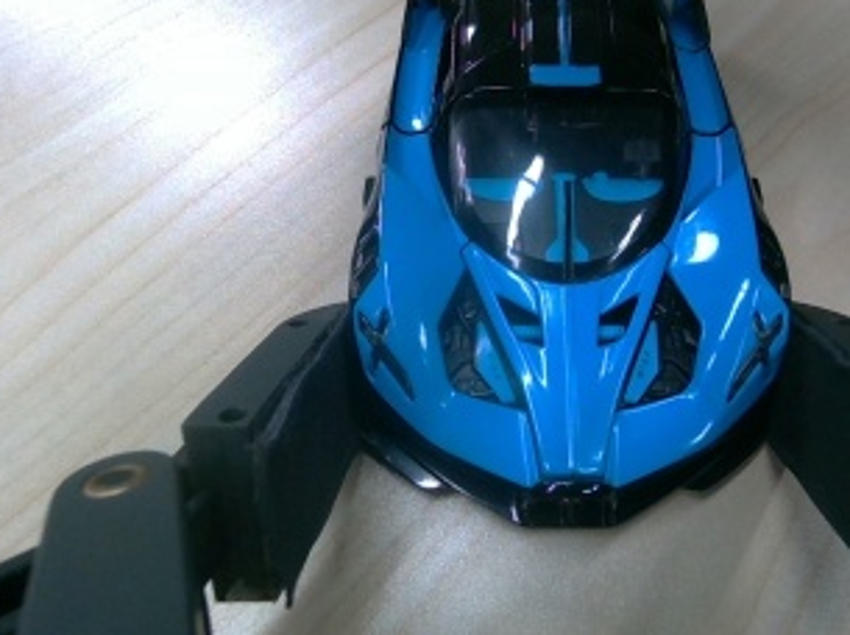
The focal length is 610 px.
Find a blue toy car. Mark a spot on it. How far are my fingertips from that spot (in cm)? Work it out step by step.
Where the fingertips would meet: at (556, 343), depth ~ 11.4 cm
Blue toy car: at (567, 293), depth ~ 8.0 cm
Ahead = object depth - fingertip depth = 8.0 - 11.4 = -3.4 cm
Right of the fingertips ~ -0.1 cm
Down from the fingertips ~ -0.9 cm
Distance = sqrt(ahead**2 + right**2 + down**2) = sqrt((-3.4)**2 + (-0.1)**2 + (-0.9)**2) = 3.5 cm
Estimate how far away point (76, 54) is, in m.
0.155
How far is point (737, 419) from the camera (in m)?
0.083
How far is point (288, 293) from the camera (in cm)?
12.0
